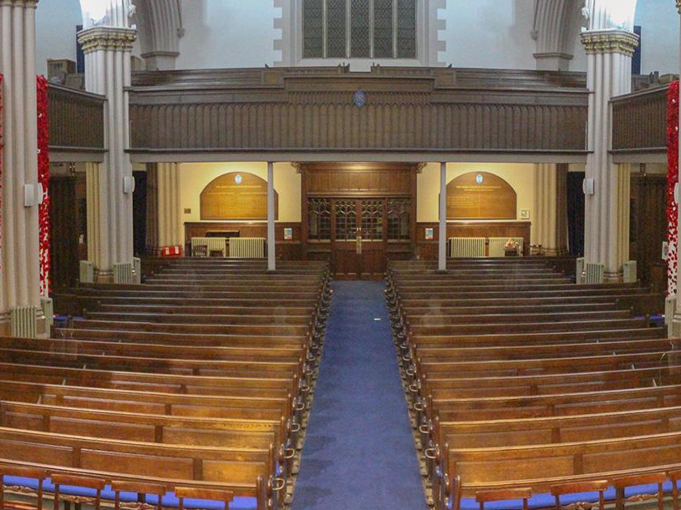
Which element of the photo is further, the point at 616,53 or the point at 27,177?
the point at 616,53

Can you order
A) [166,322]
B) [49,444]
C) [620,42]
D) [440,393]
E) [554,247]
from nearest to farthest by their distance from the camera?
[49,444] → [440,393] → [166,322] → [620,42] → [554,247]

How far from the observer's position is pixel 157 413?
689 centimetres

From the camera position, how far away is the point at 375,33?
20.7 m

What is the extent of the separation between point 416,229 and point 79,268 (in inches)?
325

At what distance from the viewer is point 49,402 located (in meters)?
7.24

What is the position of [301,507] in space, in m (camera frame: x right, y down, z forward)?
(-0.33, 2.12, 6.64)

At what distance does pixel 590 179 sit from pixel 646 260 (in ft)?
8.51

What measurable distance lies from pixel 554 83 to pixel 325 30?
6544 millimetres

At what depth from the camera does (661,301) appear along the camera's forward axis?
12508mm

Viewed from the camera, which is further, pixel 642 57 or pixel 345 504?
pixel 642 57

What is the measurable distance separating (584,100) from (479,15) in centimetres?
561

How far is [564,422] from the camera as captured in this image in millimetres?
6304

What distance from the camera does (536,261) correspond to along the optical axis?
15870mm

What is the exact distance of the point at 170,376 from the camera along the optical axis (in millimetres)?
7635

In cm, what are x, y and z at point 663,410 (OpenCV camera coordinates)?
(271, 131, 658)

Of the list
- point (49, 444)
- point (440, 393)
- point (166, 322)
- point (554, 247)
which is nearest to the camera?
point (49, 444)

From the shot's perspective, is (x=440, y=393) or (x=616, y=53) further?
(x=616, y=53)

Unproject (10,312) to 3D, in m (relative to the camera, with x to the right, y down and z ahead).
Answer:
(-4.63, 0.81, 11.06)

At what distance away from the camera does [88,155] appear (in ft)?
48.3

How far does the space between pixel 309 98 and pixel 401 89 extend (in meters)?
1.89

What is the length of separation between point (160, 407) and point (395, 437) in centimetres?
269

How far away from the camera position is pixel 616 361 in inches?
327
